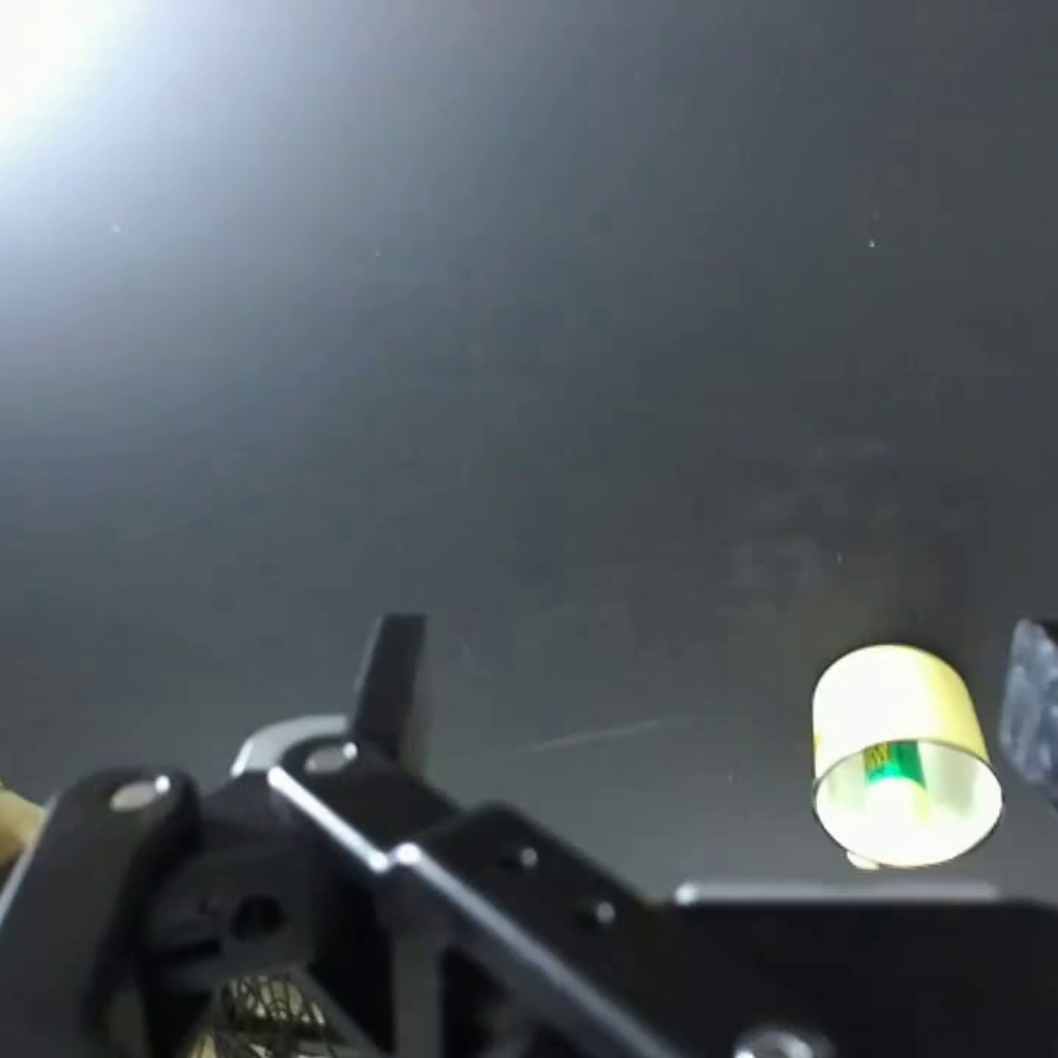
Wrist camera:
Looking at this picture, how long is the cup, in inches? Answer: I make the cup about 4.7 inches.
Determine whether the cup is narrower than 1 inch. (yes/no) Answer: No
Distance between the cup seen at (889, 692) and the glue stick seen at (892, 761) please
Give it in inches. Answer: Somewhere around 1.6 inches.
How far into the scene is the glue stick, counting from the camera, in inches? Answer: 21.8 inches from the camera.
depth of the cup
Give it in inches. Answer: 22.7 inches, roughly.
